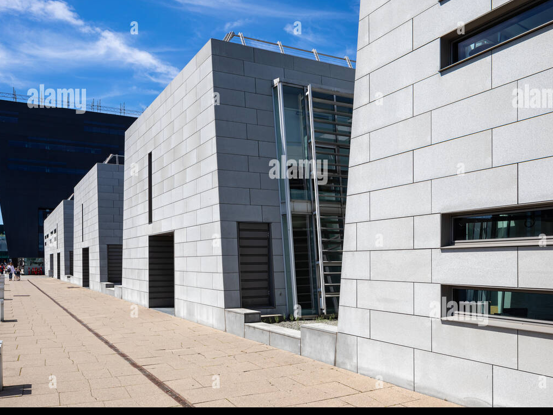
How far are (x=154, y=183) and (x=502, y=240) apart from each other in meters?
16.2

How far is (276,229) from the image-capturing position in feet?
49.5

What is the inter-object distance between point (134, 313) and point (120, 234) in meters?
14.5

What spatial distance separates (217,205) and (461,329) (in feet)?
28.7

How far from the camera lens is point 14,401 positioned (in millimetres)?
7522

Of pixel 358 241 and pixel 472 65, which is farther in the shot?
pixel 358 241

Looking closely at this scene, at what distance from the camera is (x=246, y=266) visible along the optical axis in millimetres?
14571

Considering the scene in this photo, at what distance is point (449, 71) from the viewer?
7175 mm

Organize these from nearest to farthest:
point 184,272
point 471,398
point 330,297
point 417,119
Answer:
point 471,398
point 417,119
point 330,297
point 184,272

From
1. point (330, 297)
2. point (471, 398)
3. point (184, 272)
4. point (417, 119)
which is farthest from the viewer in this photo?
point (184, 272)

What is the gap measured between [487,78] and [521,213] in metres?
1.84

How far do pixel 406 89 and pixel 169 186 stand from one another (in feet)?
40.2

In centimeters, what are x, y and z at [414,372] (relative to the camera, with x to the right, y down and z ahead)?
(201, 240, 737)

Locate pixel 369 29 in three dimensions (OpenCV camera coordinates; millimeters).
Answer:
(1646, -3153, 8888)

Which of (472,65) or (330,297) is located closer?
(472,65)

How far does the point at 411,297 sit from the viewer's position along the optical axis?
299 inches

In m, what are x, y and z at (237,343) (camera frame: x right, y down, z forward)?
(-0.90, 3.17, 11.96)

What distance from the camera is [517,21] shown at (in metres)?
6.44

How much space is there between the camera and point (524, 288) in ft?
19.5

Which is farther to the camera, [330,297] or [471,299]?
[330,297]

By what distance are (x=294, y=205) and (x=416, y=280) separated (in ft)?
24.8

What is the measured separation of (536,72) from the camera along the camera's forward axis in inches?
233

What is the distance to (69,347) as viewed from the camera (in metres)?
12.2
